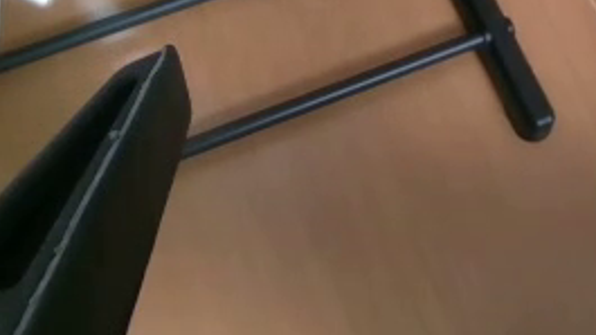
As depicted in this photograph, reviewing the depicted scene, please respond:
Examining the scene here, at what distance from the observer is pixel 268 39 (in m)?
0.835

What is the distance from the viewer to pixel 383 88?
804mm

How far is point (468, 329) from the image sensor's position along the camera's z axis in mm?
726

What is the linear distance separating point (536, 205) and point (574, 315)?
0.116 metres

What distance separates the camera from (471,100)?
31.08 inches

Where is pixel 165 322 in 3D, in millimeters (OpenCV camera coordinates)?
(-126, 149, 763)

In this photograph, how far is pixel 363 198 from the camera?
77.3 centimetres

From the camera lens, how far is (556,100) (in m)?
0.779

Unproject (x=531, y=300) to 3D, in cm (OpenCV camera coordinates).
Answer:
(23.3, 13.3, 72.6)

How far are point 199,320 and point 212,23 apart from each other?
325mm

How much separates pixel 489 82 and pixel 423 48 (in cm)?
8.3

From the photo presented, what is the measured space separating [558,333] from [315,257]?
0.253m

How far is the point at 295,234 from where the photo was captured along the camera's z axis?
2.533 ft

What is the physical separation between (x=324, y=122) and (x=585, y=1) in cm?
33.6

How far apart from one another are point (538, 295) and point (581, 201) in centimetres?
11.0

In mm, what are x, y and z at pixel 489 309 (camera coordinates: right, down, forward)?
(190, 140, 729)

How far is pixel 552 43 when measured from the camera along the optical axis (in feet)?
2.618

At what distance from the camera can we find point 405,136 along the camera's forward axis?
2.583 feet
